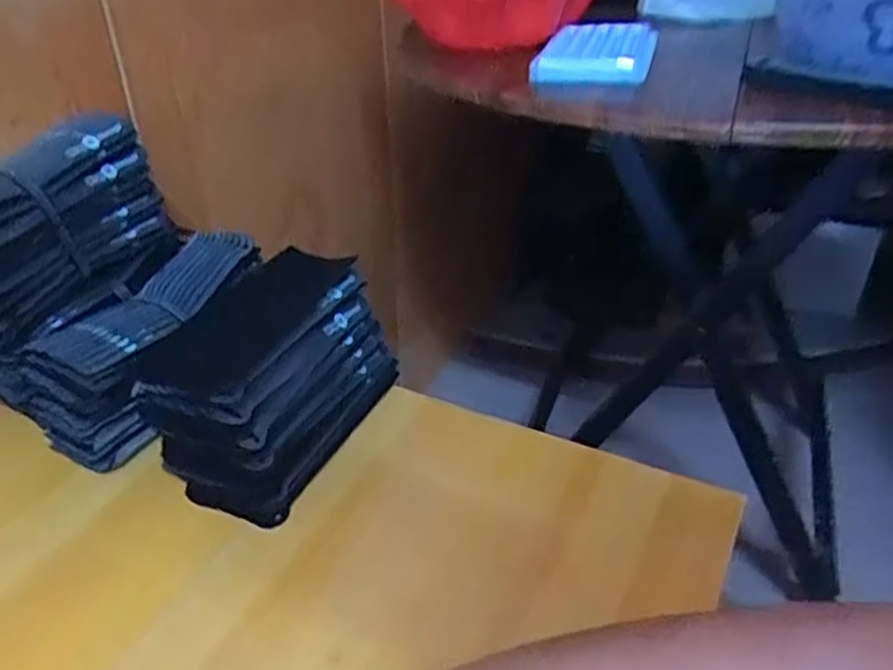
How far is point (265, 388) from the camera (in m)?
0.517
